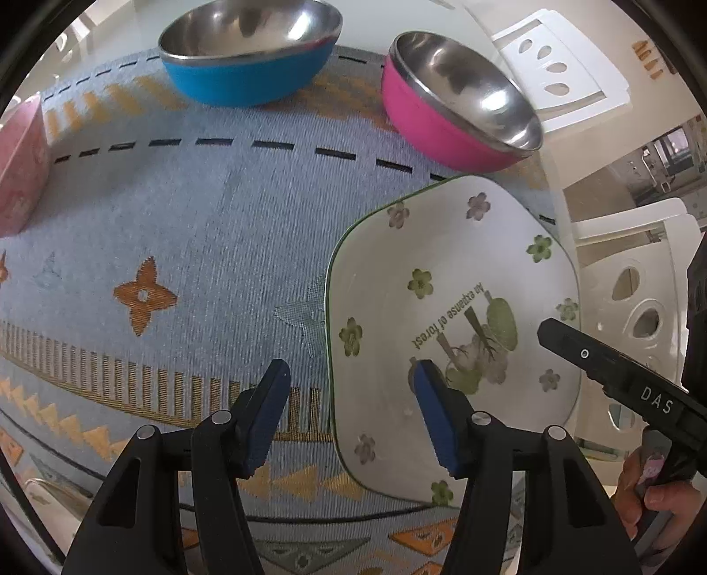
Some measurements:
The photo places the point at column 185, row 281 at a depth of 0.121 m.
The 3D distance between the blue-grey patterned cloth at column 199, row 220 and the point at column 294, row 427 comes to 0.120 m.
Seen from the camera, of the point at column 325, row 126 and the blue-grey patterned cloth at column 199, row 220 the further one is the point at column 325, row 126.
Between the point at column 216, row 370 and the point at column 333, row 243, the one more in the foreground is the point at column 216, row 370.
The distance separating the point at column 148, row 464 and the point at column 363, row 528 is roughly 0.136 m.
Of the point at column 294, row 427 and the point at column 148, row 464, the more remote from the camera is the point at column 294, row 427.
